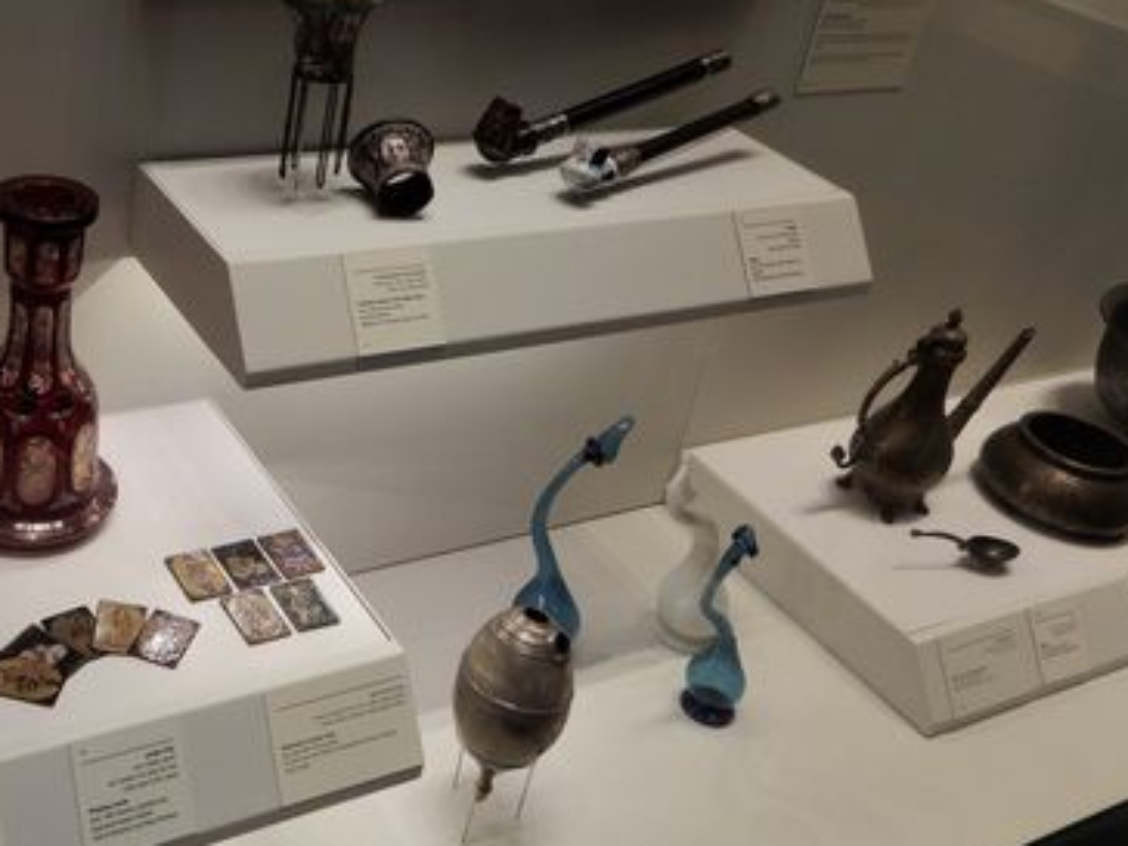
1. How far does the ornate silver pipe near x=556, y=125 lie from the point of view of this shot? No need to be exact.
58 in.
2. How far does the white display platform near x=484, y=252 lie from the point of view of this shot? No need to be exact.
53 in.
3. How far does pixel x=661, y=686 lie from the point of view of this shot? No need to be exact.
68 in.
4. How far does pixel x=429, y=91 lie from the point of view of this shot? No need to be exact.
59 in.
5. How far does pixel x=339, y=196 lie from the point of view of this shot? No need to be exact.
55 in.
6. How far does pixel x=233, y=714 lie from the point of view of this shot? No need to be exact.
49 in.
